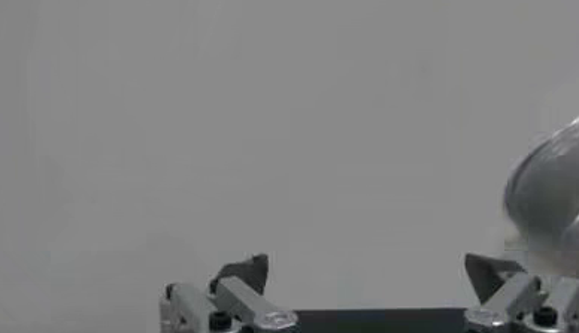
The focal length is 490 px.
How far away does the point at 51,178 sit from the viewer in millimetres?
619

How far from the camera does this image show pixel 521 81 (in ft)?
1.898

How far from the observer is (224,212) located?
61.7cm

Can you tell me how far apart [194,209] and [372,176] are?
22.2 cm

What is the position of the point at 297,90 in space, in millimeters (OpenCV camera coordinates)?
(11, -92, 592)

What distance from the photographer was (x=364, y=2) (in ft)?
1.878

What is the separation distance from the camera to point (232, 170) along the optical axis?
0.609 m

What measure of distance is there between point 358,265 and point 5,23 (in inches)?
19.98

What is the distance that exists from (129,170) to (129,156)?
0.059ft

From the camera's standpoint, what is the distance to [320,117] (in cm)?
59.6

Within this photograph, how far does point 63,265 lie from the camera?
63.4 cm

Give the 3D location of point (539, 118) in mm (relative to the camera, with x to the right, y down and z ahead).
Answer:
(315, -60, 585)

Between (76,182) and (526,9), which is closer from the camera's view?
(526,9)

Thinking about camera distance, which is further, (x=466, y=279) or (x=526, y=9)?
(x=466, y=279)

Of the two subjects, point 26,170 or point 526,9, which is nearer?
point 526,9

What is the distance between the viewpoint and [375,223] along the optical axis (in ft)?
2.007

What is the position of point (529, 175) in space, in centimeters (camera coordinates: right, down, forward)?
(19.5, 0.8, 38.0)

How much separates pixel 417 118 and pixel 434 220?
131 mm

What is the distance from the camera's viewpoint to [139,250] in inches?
24.71

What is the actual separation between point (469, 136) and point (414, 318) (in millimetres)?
470

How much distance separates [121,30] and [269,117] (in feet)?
0.652
